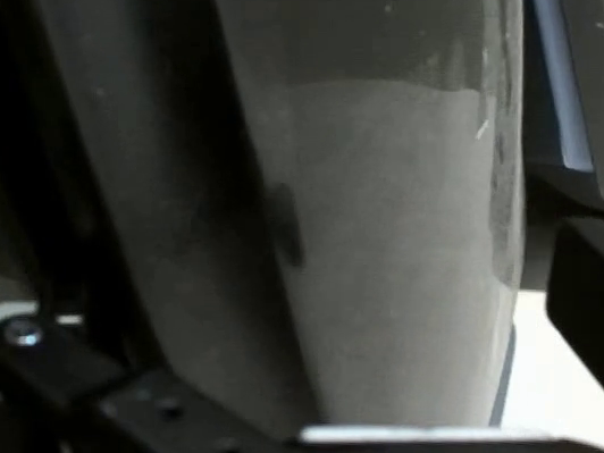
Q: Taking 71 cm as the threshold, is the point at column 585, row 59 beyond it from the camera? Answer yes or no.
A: No.
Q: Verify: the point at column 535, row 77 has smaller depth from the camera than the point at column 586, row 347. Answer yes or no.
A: No.
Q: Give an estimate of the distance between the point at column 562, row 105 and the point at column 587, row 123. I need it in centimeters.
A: Looks like 1.5 cm.
